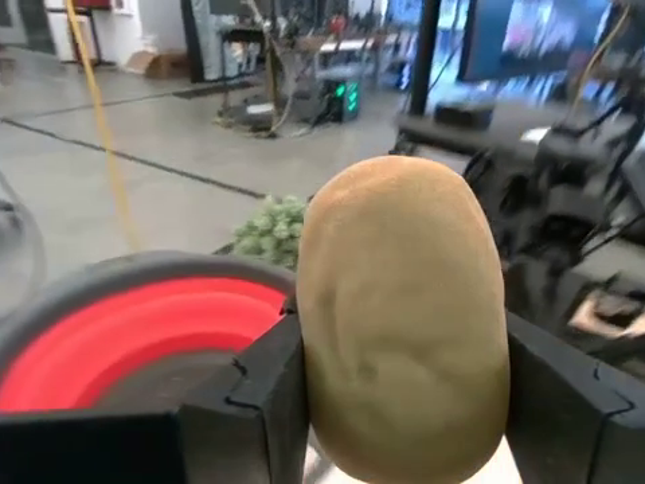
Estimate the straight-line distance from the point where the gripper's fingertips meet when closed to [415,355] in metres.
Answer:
0.03

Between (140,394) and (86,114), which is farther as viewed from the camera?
(86,114)

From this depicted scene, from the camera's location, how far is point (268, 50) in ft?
14.67

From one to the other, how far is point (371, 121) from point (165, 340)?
4.99 meters

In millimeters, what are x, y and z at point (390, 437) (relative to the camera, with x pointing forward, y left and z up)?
(81, -13, -37)

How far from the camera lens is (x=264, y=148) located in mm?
4125

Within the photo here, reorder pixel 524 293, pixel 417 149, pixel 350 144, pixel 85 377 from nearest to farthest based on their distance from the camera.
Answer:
pixel 85 377 < pixel 524 293 < pixel 417 149 < pixel 350 144

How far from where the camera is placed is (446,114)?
1.03m

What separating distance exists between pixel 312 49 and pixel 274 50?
0.41m

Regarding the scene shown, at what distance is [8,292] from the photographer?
6.851ft

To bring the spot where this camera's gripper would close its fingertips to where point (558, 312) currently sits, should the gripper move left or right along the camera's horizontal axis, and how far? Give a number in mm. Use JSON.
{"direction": "right", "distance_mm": 184}

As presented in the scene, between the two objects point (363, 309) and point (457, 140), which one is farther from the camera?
point (457, 140)

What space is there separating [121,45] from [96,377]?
6280 millimetres

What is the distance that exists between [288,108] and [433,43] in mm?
3893

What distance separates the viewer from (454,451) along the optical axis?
0.08 meters

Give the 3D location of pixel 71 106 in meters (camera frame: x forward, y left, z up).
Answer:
(4.743, 2.588, 1.402)

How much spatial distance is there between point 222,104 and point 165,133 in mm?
968

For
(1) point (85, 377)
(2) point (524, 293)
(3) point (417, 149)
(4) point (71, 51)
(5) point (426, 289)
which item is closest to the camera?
(5) point (426, 289)

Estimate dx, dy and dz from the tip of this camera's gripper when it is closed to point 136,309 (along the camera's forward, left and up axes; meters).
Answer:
(0.224, 0.156, -0.030)

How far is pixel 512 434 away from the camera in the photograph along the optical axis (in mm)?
84

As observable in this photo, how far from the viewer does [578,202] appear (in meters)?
0.37

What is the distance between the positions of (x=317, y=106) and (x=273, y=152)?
3.710 ft

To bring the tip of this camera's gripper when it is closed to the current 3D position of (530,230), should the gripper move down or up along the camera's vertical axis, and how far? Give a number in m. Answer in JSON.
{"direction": "up", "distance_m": 0.032}

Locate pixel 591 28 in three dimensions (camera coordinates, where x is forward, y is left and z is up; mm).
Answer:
(1119, -732, 581)

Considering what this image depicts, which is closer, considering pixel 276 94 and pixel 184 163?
pixel 184 163

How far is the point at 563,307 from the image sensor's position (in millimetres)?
359

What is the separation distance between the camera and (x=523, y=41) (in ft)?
3.12
